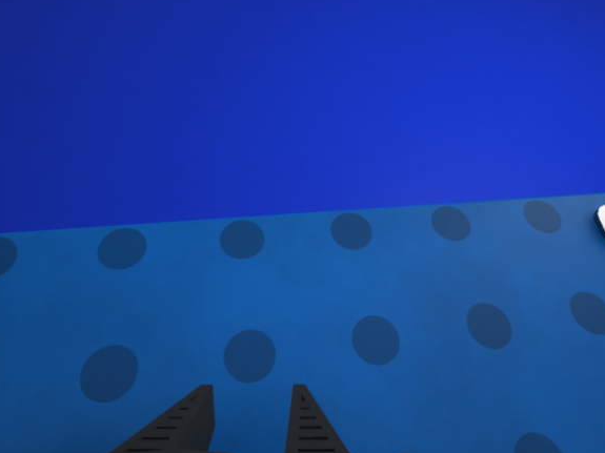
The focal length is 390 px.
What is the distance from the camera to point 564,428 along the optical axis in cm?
14.4

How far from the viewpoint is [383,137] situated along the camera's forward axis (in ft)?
3.64

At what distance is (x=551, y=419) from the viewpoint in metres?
0.14

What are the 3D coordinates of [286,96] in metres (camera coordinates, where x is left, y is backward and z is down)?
(0.046, -1.156, -0.391)

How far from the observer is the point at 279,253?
0.17m

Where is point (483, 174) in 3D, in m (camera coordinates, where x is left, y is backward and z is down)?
(-0.508, -1.074, -0.145)

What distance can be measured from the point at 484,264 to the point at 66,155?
1065 mm

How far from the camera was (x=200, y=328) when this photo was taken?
0.493 feet

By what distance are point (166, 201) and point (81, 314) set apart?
0.83 m

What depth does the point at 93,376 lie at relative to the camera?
0.14 m

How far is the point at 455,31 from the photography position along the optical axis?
4.621ft

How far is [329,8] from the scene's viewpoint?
4.599ft

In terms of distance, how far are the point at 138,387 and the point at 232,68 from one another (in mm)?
1197

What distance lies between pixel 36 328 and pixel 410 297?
0.478ft

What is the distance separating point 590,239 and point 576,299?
0.121 feet

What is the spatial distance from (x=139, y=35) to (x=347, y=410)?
138.7 centimetres

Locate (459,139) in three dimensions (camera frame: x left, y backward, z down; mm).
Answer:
(-465, -1134, -259)

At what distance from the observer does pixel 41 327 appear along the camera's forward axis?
14.5 centimetres
